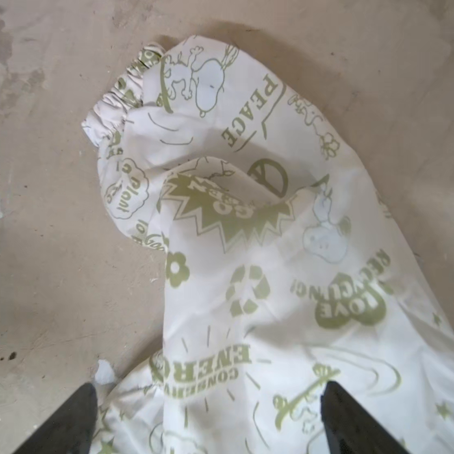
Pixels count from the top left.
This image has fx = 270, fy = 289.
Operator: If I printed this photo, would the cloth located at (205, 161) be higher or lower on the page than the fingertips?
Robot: Higher
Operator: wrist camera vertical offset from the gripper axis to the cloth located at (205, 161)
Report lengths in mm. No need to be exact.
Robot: Up 50 mm
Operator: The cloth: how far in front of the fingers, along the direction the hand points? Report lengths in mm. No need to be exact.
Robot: 132 mm
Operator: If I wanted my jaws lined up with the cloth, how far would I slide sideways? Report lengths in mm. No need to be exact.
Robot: Left 3 mm
